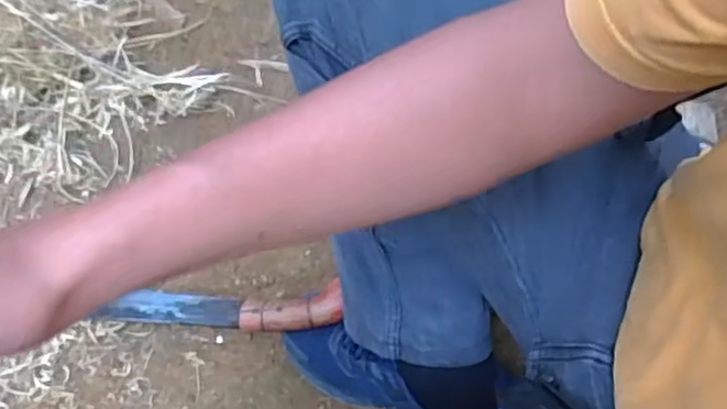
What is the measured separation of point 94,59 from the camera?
957mm

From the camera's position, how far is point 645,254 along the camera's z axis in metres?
0.459

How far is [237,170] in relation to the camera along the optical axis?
0.305 m

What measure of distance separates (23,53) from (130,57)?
0.133 metres

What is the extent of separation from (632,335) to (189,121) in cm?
66.0

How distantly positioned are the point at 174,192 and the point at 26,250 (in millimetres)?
60

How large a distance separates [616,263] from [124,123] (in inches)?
26.62

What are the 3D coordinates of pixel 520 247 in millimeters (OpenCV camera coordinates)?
(112, 31, 515)

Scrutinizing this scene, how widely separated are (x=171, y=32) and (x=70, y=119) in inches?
7.18

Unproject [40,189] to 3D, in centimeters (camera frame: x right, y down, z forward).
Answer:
(-41.0, -1.8, 90.6)

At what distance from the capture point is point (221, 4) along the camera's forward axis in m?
1.027

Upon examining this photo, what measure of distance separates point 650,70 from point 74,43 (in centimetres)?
82.2

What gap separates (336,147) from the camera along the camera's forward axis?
0.323 meters

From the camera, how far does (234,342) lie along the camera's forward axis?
31.67 inches

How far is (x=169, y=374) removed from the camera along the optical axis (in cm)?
79.0

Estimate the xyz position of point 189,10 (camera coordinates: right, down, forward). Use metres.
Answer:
(-0.251, -0.279, 1.042)

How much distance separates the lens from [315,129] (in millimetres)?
325

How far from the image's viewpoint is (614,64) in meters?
0.330
